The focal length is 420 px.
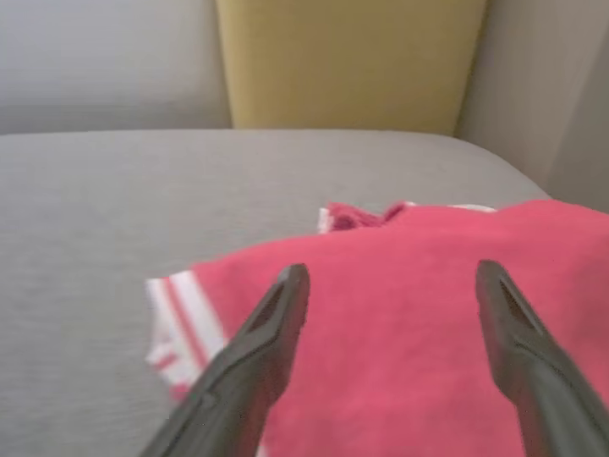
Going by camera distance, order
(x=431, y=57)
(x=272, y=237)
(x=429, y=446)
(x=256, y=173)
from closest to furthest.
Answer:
(x=429, y=446), (x=272, y=237), (x=256, y=173), (x=431, y=57)

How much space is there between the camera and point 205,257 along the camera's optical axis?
0.252m

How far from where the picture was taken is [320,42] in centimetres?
48.0

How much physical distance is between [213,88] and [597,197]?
0.544 meters

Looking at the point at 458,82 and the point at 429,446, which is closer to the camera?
the point at 429,446

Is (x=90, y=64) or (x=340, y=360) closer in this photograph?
(x=340, y=360)

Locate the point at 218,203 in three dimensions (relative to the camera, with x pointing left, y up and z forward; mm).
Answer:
(56, 17, 299)

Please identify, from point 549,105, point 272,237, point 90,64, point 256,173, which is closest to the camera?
point 272,237

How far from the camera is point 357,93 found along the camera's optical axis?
1.705 ft

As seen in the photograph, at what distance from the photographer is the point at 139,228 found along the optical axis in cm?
27.2

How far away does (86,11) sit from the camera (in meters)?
0.779

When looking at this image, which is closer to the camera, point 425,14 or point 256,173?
point 256,173

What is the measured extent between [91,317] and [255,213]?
0.113 m

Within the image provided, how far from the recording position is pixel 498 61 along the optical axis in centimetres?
49.9

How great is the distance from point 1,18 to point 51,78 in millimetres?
232

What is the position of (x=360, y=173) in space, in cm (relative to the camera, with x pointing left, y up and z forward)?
(-4.8, 4.7, 35.1)

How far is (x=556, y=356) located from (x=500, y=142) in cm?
50.9

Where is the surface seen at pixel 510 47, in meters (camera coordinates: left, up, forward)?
(-0.248, 0.221, 0.474)

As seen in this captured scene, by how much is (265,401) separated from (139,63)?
626 mm

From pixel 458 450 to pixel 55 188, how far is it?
0.296m

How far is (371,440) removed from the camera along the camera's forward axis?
115 mm

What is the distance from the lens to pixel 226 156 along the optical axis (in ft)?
1.178

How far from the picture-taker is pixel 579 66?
380 millimetres
